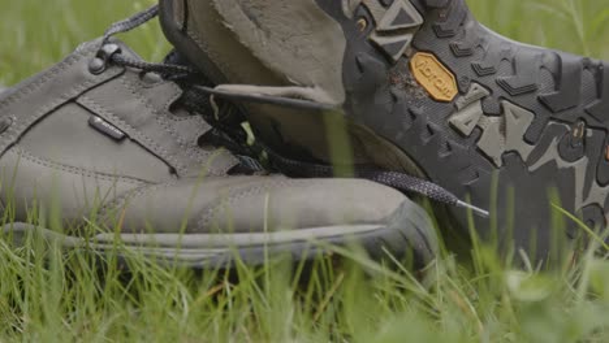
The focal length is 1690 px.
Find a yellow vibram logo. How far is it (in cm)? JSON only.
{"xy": [433, 77], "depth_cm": 76.7}
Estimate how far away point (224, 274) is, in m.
0.70
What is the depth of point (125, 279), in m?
0.73
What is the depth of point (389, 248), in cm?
69.8
